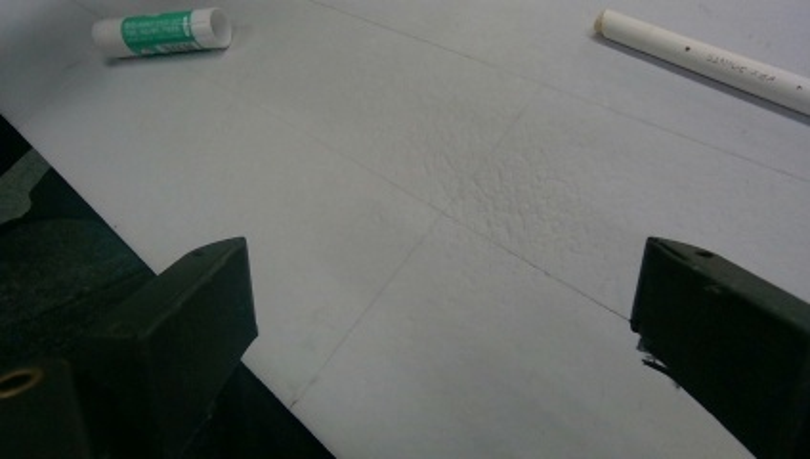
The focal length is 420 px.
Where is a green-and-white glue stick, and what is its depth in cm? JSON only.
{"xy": [161, 31], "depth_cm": 28.1}
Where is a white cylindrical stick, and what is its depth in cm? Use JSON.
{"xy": [703, 62], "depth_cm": 19.8}
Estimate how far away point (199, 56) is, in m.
0.294
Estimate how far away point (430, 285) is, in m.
0.185
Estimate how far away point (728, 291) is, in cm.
7.1
